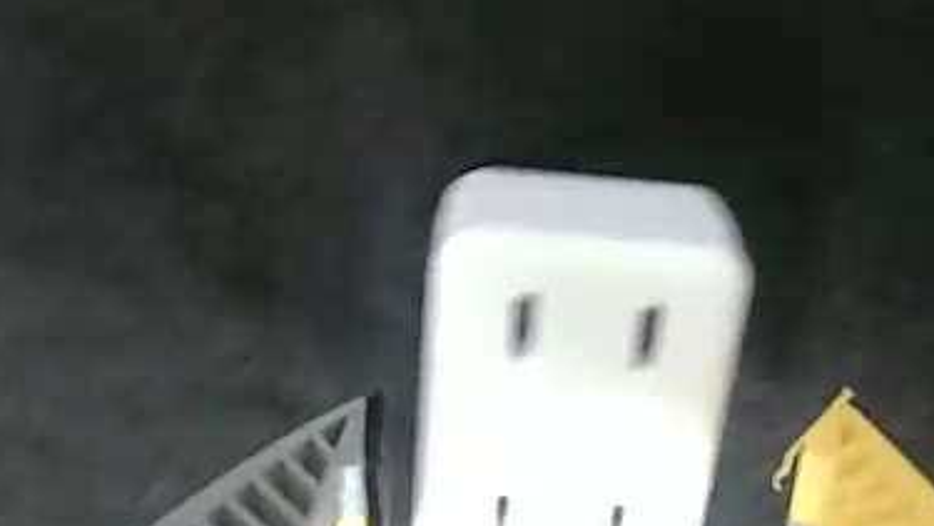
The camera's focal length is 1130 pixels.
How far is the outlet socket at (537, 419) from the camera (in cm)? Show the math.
Real size ≈ 3.1 cm
Opposite edges: (420, 407), (720, 439)
Apparent size = √((720 - 420)² + (439 - 407)²) = 302 px
Depth = focal length · real size / apparent size = 1130 · 3.1 / 302 = 11.6 cm
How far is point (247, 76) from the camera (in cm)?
12.4
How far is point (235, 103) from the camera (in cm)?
12.6
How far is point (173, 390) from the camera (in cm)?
14.0
